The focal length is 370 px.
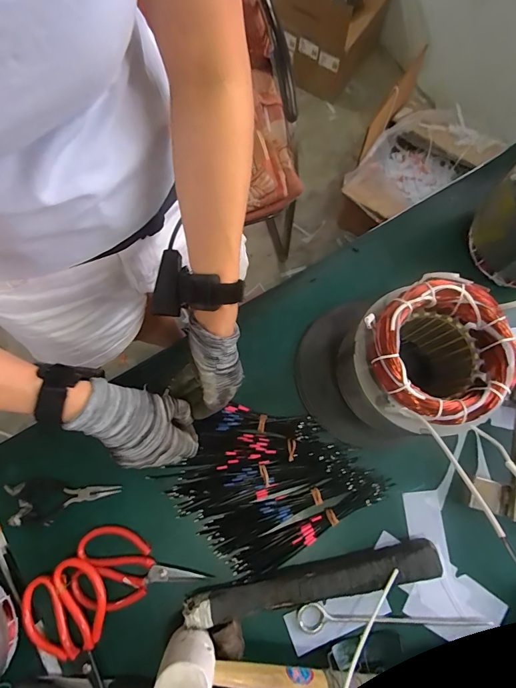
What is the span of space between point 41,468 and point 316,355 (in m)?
0.374

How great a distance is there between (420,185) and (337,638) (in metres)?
1.134

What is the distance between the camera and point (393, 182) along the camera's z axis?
1.089 meters

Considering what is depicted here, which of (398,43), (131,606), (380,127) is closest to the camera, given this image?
(131,606)

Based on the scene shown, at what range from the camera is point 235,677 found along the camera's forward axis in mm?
375

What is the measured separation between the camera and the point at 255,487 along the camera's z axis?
0.464 metres

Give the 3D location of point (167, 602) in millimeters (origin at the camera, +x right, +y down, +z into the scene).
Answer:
(-105, 299, 431)

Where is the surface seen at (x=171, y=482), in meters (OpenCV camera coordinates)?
(-0.107, 0.172, 0.464)

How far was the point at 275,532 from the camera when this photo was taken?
0.452 meters

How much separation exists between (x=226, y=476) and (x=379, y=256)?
37.8cm

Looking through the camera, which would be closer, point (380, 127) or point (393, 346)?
point (393, 346)

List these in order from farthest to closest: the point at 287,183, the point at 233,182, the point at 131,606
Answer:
1. the point at 287,183
2. the point at 131,606
3. the point at 233,182

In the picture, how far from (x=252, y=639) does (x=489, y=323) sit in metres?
0.428

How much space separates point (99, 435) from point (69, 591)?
204 millimetres

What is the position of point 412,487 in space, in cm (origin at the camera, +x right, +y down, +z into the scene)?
(19.7, 18.2, 47.5)

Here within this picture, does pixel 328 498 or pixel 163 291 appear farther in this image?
pixel 328 498

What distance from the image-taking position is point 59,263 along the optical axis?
1.195ft

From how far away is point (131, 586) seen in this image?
1.418 feet

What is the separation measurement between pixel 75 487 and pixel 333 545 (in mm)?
322

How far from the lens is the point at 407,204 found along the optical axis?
3.378ft

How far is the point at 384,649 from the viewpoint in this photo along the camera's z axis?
42.4 centimetres

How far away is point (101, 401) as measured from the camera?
13.89 inches

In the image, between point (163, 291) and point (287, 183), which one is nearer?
point (163, 291)
